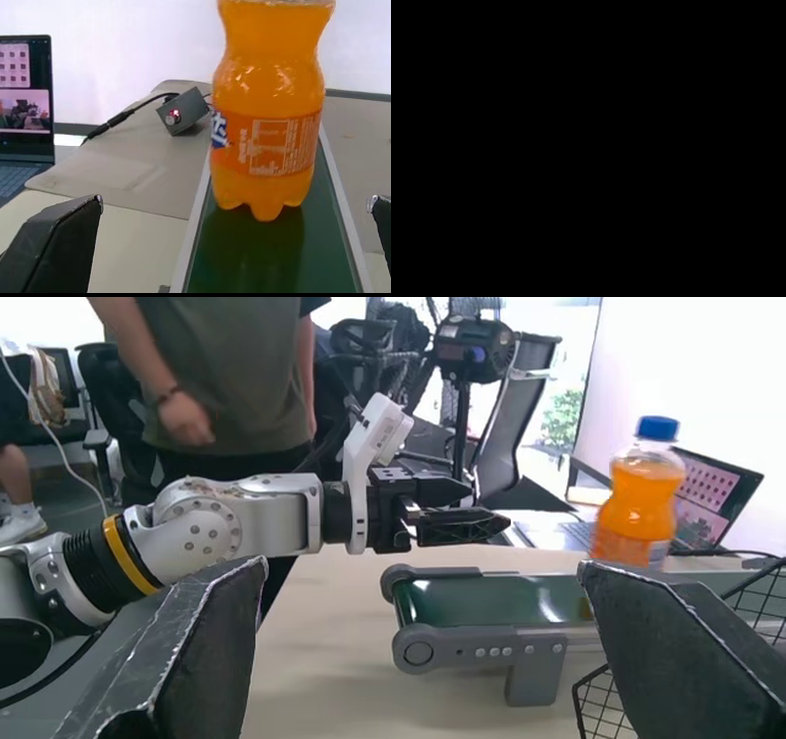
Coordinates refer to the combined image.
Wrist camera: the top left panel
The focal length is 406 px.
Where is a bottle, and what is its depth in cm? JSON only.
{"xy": [271, 116], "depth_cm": 20.9}
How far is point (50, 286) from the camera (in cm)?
7.0
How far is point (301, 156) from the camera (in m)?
0.22
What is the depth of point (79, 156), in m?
0.46
